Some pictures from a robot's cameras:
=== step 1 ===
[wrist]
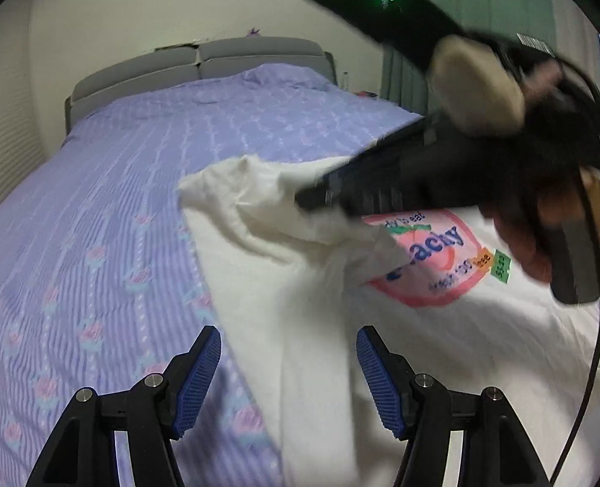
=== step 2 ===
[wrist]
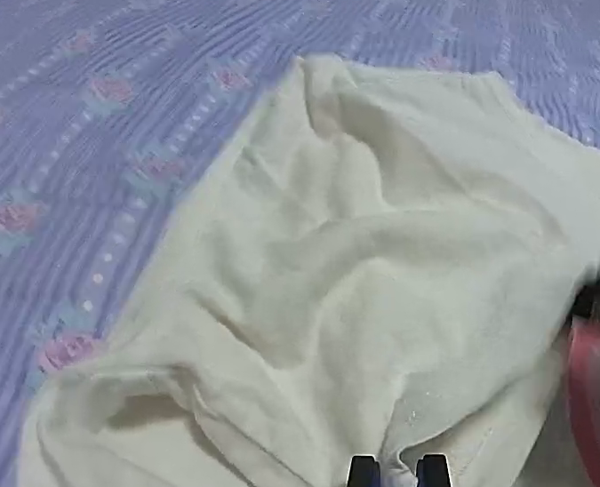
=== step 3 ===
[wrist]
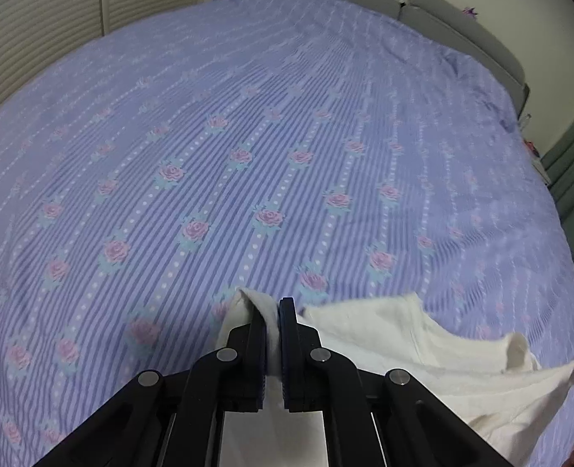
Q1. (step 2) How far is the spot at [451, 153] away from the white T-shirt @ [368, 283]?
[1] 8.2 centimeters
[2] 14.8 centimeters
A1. [1]

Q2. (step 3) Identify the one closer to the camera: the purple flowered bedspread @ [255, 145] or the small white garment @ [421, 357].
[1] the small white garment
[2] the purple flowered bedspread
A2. [1]

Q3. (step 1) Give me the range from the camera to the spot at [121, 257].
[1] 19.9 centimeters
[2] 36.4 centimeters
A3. [1]

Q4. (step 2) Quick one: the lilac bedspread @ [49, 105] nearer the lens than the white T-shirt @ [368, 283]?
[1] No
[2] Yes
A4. [1]

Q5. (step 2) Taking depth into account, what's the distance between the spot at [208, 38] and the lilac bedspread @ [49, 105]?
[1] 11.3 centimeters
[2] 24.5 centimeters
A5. [1]

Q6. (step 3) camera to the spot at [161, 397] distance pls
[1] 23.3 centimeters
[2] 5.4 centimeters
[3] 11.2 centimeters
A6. [2]

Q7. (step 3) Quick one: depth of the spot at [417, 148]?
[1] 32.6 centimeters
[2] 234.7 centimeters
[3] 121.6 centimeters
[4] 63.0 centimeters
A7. [1]

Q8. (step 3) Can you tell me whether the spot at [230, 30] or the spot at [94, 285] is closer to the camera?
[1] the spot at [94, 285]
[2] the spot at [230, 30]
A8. [1]

